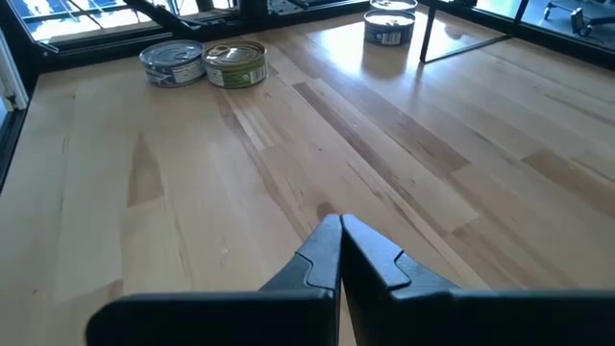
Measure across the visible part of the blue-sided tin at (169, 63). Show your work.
True size ~ 7.2 cm
Endpoints: (145, 67), (202, 60)
Apparent size = sqrt((202 - 145)**2 + (67 - 60)**2) = 57 px
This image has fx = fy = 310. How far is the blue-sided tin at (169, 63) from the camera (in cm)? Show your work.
Depth = focal length * true size / apparent size = 310 * 7.2 / 57 = 39.2 cm
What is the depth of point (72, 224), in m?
0.25
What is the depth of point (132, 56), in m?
0.51
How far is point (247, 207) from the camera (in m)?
0.26
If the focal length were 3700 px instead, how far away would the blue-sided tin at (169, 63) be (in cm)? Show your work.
Depth = focal length * true size / apparent size = 3700 * 7.2 / 57 = 467.4 cm
